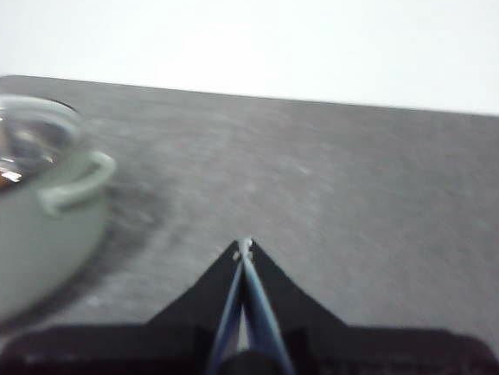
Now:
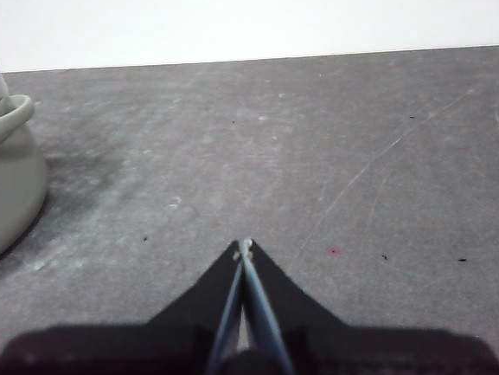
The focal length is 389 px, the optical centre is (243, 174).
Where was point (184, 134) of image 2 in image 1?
[230, 178]
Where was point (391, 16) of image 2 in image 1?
[443, 77]
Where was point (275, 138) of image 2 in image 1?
[315, 196]
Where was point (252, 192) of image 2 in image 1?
[288, 254]
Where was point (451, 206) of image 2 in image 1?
[475, 303]
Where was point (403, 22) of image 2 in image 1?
[454, 84]
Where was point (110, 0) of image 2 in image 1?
[174, 30]
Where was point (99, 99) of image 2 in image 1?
[155, 125]
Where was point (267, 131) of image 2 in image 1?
[308, 186]
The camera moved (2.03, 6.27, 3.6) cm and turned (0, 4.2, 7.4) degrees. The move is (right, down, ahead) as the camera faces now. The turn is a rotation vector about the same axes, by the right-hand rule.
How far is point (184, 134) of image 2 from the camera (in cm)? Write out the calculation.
In image 1: (230, 178)
Lens distortion: small
Without the rotation = (230, 178) rotated by (0, -4.2, -7.4) degrees = (202, 182)
Disparity in y = 182 − 134 = 48 px
Pixels from centre = 182 − 174 = 8 px
Depth = (focal length × move down − pixels from centre × move ahead) ÷ disparity = (389 × 6.27 − 8 × 3.6) ÷ 48 = (2439.03 − 28.8) ÷ 48 = 2410.23 ÷ 48 = 50.2 cm
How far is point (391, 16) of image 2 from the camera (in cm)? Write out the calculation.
In image 1: (443, 77)
Lens distortion: small
Without the rotation = (443, 77) rotated by (0, -4.2, -7.4) degrees = (395, 58)
Disparity in y = 58 − 16 = 42 px
Pixels from centre = 58 − 174 = -116 px
Depth = (focal length × move down − pixels from centre × move ahead) ÷ disparity = (389 × 6.27 − (-116) × 3.6) ÷ 42 = (2439.03 − (-417.6)) ÷ 42 = 2856.63 ÷ 42 = 68.0 cm
